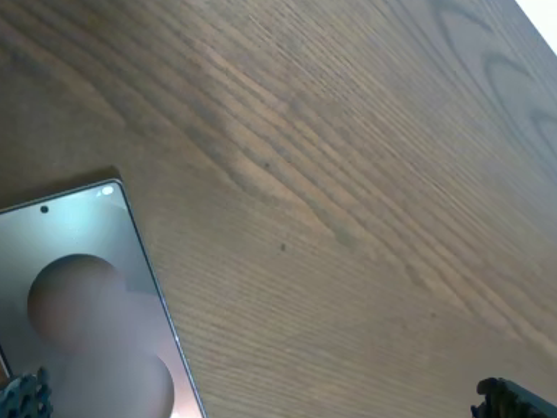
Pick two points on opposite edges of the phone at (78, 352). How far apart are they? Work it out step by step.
Physical span ≈ 7.3 cm
Endpoints: (19, 374), (170, 318)
Span in the image = √((170 − 19)² + (374 − 318)²) = 161 px
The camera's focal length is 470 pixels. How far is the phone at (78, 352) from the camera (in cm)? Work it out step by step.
Depth = focal length × physical span / span in the image = 470 × 7.3 / 161 = 21.3 cm
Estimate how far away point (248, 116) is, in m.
0.294
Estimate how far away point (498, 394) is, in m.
0.088
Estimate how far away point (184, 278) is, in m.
0.264
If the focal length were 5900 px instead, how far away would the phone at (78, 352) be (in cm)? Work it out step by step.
Depth = focal length × physical span / span in the image = 5900 × 7.3 / 161 = 267.5 cm
